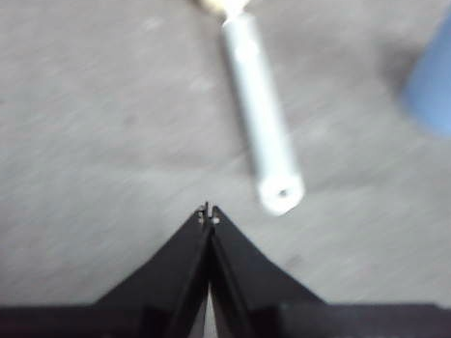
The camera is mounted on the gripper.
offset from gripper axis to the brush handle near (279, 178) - Right by 40 millimetres and down by 39 millimetres
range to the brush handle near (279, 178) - 248 millimetres
